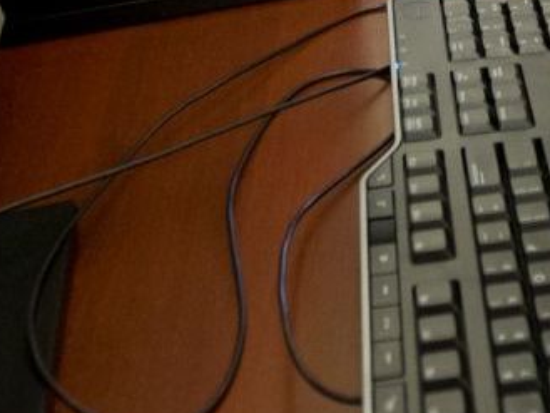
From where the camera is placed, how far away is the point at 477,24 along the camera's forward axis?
2.70ft

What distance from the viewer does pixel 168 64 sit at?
91 centimetres

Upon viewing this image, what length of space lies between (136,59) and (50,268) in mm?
248

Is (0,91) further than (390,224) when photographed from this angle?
Yes

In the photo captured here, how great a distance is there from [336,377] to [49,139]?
0.96 ft

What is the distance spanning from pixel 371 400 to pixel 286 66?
14.3 inches

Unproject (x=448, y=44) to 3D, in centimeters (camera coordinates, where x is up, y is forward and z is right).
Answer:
(9, 80, 10)

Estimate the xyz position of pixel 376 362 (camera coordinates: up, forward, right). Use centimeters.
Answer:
(-6, 57, 4)

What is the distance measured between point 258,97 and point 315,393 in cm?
28

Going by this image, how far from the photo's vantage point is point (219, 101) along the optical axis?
0.85 m

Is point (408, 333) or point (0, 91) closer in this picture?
point (408, 333)

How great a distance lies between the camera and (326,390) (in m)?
0.60

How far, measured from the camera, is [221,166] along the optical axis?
0.78m

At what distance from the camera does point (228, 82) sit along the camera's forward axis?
0.87 meters

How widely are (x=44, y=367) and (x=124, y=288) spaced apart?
76 mm

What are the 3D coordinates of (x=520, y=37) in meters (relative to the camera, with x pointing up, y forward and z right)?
(0.09, 0.79, 0.14)

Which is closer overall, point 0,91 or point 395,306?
point 395,306

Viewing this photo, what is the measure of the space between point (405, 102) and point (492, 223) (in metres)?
0.13

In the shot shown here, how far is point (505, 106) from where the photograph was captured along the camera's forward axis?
73 centimetres

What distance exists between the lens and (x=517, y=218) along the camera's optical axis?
0.63 m

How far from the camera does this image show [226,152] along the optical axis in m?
0.79
